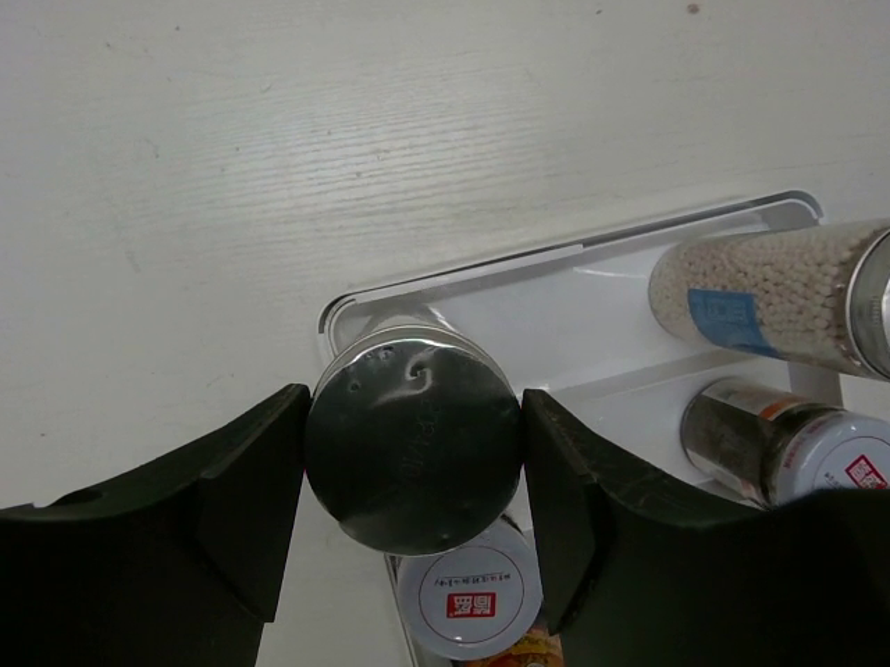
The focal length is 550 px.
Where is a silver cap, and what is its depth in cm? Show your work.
Position in the image: (415, 457)
Endpoints: (405, 327), (418, 553)
Size in the image = sqrt((418 - 405)^2 + (553 - 327)^2) = 226 px
Real size: about 5.6 cm
Distance = focal length * real size / size in the image = 550 * 5.6 / 226 = 13.6 cm
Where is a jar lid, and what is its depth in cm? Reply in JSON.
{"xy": [470, 598], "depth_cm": 22.6}
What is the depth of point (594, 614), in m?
0.062
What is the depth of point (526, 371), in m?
0.317
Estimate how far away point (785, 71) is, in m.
0.316
